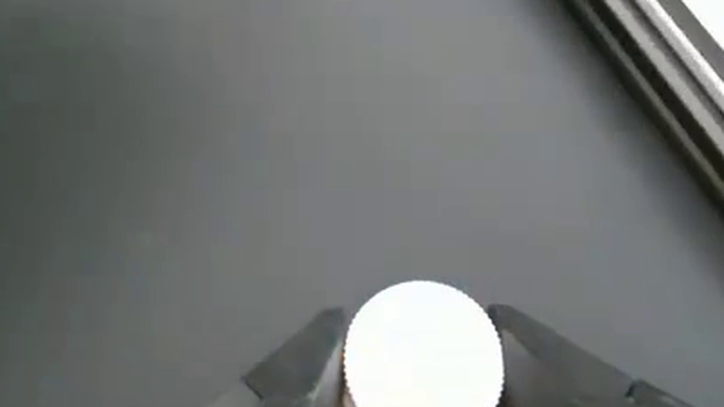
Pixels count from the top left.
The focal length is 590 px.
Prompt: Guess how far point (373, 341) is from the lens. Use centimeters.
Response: 9.3 cm

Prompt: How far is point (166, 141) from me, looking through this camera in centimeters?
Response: 20.2 cm

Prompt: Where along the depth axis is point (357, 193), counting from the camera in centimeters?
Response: 20.3 cm

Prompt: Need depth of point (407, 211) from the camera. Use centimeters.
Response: 20.3 cm

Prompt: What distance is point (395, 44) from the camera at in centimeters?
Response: 23.3 cm

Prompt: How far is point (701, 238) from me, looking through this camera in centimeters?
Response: 21.4 cm

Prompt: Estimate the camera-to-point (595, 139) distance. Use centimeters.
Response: 22.7 cm

